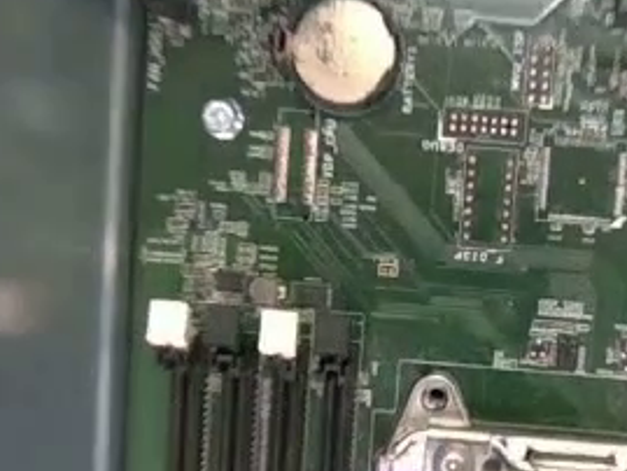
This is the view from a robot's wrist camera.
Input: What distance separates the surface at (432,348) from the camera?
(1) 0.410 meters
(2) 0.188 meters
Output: (2) 0.188 meters
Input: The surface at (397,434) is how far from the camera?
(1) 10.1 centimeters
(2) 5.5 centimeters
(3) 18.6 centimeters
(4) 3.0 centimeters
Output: (3) 18.6 centimeters
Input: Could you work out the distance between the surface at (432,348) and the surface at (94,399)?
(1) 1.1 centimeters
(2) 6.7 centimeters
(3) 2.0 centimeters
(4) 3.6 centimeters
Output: (2) 6.7 centimeters
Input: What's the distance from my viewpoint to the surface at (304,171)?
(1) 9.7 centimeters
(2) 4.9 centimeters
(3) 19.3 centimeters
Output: (3) 19.3 centimeters
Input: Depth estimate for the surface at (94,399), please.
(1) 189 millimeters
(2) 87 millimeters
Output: (1) 189 millimeters
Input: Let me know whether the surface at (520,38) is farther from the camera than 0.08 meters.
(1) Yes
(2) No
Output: (1) Yes
